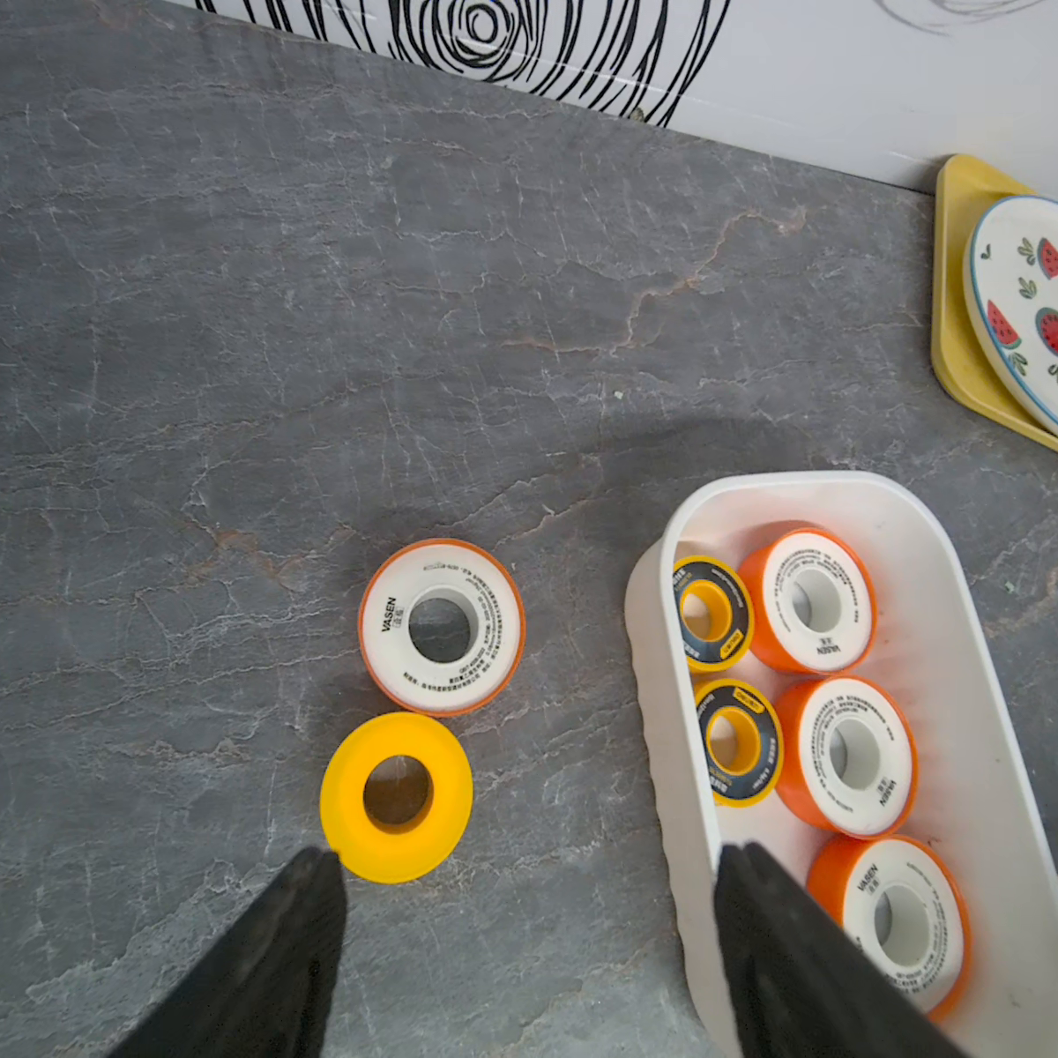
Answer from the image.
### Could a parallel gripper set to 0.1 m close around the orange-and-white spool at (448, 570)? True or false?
true

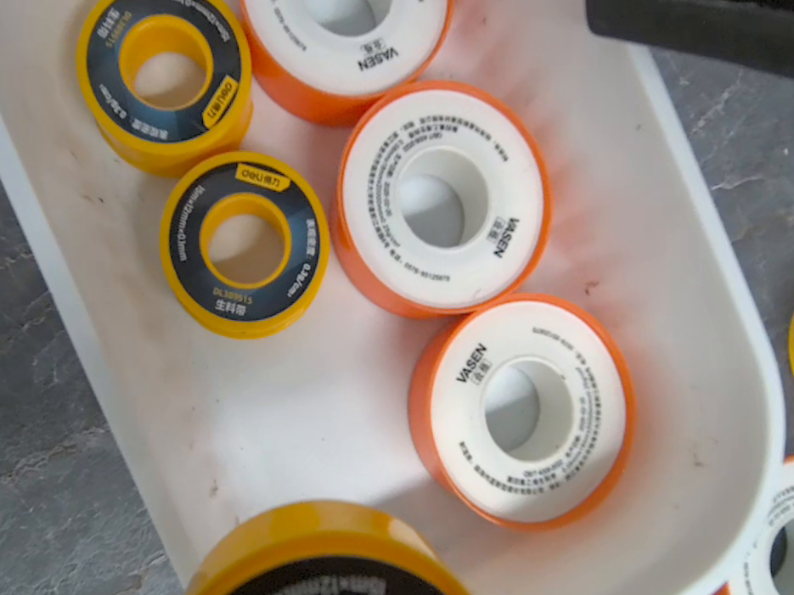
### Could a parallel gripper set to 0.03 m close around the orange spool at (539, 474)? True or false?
false

